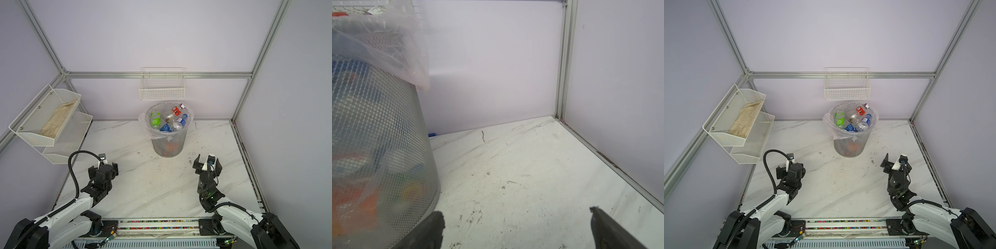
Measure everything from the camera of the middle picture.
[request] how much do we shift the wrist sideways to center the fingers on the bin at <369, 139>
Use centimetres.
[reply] 16.0 to the left
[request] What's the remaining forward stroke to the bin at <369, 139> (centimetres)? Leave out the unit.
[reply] 8.9
